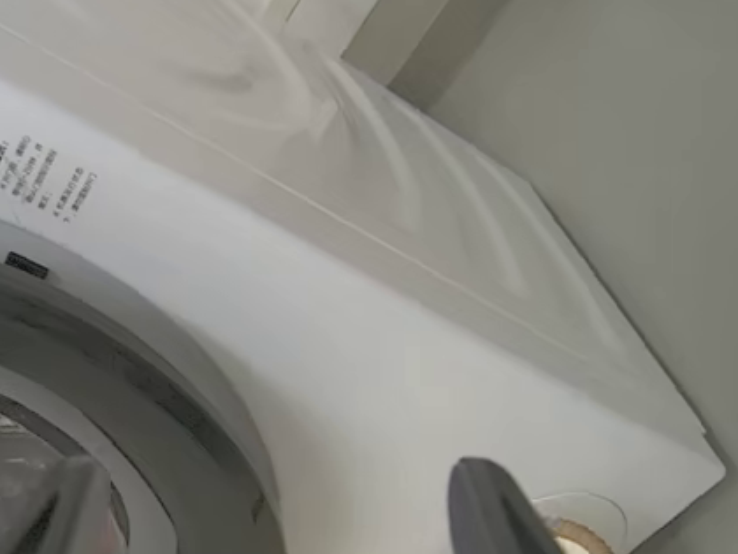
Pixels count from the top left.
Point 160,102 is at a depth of 46cm.
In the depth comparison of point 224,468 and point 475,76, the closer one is point 224,468.
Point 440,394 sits 50cm from the camera.
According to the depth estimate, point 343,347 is 47cm from the camera.
